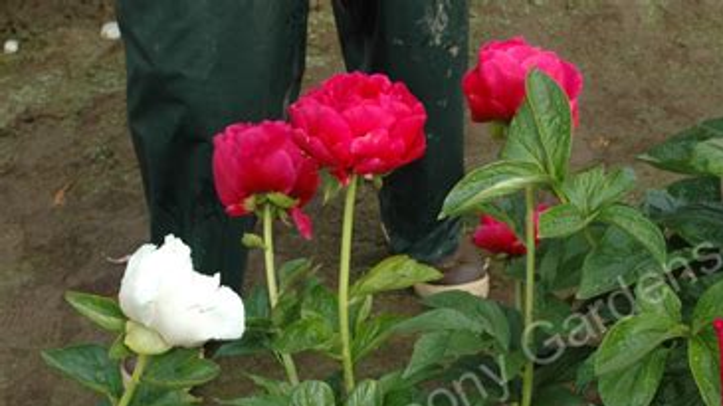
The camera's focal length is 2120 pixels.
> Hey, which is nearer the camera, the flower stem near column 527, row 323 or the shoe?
flower stem
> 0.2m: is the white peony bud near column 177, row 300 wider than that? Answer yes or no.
No
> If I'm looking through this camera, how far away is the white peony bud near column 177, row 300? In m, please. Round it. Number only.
1.6
